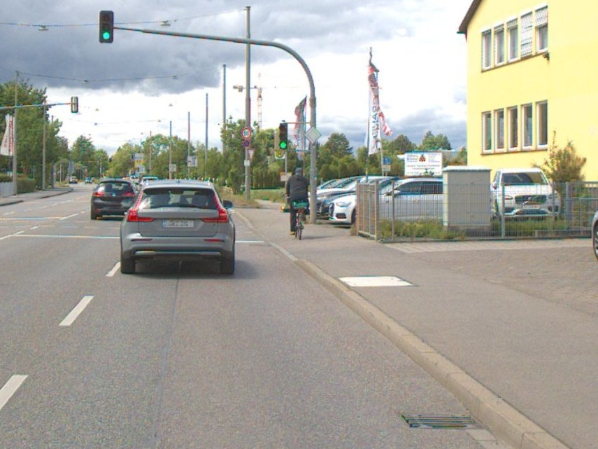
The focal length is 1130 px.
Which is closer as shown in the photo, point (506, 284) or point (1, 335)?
point (1, 335)

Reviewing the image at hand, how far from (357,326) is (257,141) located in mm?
60966

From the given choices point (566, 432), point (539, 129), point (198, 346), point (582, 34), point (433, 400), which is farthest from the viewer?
point (539, 129)

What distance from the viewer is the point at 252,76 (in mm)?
63012

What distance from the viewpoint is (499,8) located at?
1839 inches

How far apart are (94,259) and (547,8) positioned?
971 inches

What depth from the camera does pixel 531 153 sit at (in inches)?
1710

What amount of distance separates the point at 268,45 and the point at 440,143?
21.2 meters

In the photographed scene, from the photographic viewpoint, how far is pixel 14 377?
29.4 feet

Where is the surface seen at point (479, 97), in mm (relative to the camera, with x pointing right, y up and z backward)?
(7721, 5228, -49142)

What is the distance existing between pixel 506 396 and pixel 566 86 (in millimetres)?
33460

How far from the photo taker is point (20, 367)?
9416 mm

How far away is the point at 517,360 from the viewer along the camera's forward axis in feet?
31.1

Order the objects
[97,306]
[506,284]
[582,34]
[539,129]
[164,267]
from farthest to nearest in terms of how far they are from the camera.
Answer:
[539,129] → [582,34] → [164,267] → [506,284] → [97,306]

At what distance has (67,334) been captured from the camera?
37.7ft

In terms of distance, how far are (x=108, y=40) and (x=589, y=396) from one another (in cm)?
2969

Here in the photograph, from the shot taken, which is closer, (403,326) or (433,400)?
(433,400)

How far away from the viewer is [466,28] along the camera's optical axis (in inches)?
1990

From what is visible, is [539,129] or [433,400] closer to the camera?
[433,400]

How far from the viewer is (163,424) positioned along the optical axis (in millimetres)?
7353

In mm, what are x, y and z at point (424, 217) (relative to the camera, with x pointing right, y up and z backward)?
(3719, 216, -33912)

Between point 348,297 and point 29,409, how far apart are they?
7201 millimetres

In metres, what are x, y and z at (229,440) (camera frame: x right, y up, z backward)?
(-0.42, -1.25, -6.90)
